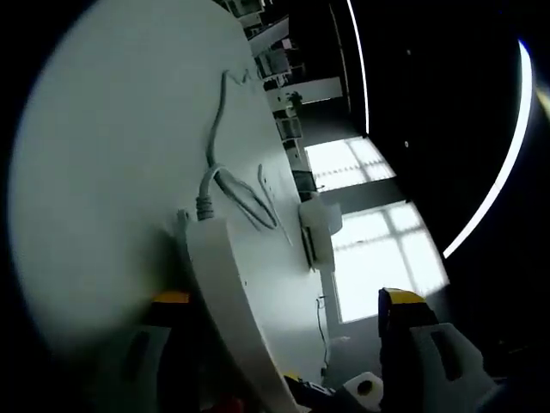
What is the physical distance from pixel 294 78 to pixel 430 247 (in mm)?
5831

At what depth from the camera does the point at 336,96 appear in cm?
486.6

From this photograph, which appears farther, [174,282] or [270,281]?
[270,281]

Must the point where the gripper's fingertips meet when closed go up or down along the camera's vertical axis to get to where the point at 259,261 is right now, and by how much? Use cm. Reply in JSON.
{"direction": "down", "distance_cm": 3.3}

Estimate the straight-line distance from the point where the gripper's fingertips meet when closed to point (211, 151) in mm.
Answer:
150

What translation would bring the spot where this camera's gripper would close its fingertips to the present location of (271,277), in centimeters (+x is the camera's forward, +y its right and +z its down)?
(17.6, -2.6, 7.4)

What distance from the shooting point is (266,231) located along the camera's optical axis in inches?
13.55

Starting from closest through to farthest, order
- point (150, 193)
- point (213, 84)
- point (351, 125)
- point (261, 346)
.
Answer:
point (261, 346)
point (150, 193)
point (213, 84)
point (351, 125)

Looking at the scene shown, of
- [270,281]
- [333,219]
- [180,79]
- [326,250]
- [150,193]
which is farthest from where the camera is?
[333,219]

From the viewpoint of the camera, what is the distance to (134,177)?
0.266 feet

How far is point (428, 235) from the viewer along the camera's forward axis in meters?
2.310

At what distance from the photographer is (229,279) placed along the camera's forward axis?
0.284 ft

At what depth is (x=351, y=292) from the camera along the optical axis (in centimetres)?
224.7

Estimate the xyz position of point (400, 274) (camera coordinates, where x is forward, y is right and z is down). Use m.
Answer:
(2.145, 1.679, 1.006)

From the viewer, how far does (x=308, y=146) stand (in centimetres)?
458.0

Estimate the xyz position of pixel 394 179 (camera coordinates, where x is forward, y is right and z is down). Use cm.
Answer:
(318.3, 216.8, -55.3)

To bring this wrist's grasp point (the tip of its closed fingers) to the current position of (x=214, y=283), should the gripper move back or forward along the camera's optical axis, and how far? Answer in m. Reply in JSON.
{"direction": "back", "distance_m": 0.040}

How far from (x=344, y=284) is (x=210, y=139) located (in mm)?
2625

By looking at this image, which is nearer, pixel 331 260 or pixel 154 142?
pixel 154 142

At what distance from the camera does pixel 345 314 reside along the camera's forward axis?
6.803 feet

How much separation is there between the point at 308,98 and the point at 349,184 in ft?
10.882

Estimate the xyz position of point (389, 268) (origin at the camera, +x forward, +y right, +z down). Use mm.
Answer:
(2264, 1526, 925)

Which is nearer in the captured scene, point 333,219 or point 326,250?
point 326,250

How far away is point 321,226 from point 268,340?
0.806m

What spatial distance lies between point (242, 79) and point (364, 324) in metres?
2.729

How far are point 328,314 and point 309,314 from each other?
6.267 ft

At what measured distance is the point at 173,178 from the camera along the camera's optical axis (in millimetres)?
121
